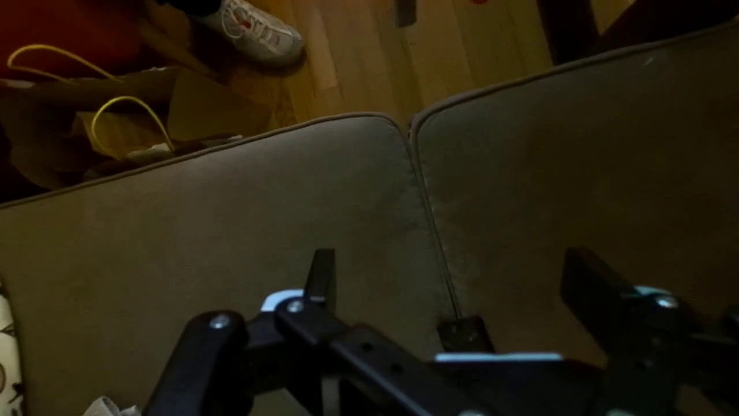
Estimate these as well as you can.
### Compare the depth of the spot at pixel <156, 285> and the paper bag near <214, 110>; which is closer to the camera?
spot at pixel <156, 285>

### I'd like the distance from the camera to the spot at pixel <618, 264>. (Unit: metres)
0.442

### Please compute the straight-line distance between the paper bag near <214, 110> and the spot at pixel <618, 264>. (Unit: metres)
0.608

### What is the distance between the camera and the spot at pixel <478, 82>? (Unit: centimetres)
90.0

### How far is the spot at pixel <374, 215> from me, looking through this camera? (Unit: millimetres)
492

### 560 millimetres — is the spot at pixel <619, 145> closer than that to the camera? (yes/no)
Yes.

